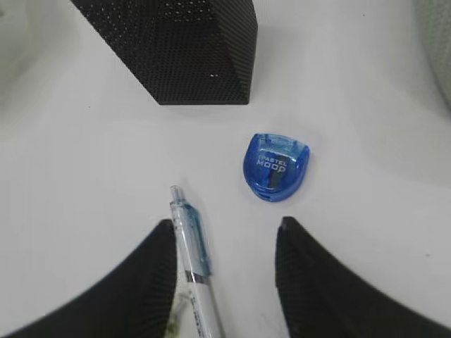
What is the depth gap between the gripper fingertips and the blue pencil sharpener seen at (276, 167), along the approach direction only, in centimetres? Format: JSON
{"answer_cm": 8.6}
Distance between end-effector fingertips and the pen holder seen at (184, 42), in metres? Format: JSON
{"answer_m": 0.117}
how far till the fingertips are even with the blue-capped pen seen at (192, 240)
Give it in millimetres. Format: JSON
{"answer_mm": 73}
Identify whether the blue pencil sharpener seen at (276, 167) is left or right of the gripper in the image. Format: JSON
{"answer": "right"}
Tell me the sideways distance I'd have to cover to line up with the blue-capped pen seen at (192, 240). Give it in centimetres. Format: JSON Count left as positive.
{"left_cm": 1.8}
